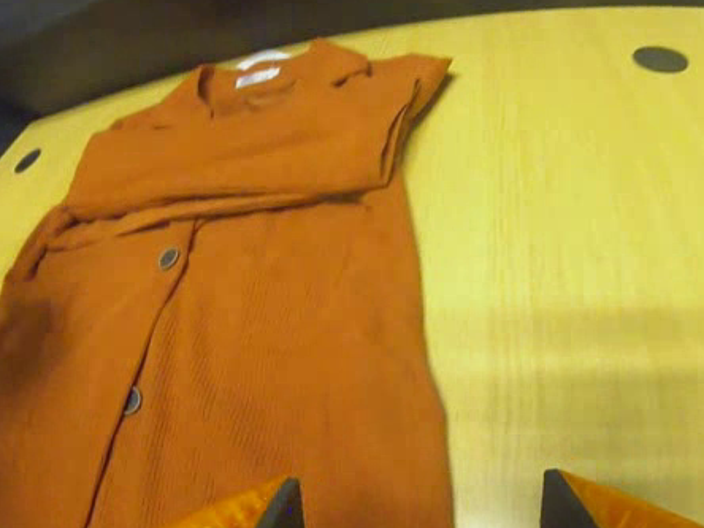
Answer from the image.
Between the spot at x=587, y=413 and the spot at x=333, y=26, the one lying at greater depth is the spot at x=333, y=26.
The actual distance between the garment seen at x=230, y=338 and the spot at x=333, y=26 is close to 45.9cm.
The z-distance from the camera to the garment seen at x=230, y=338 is 30.0cm.
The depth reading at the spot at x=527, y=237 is 29.8cm.
